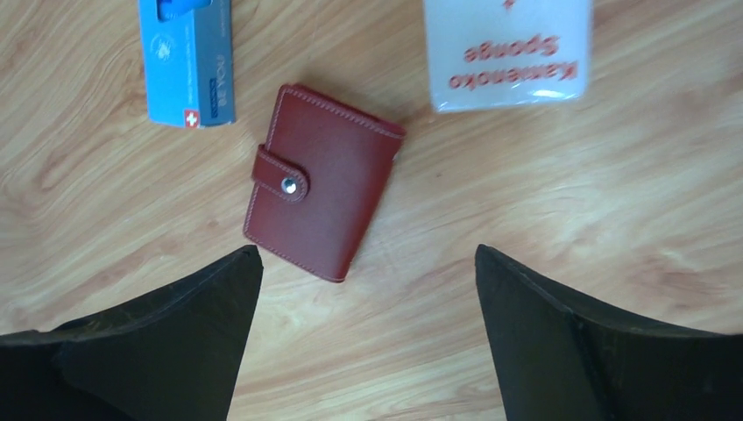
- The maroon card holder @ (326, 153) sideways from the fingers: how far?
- Roughly 1.8 cm to the left for the maroon card holder.
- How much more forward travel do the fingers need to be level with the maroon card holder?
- Looks like 7.9 cm.
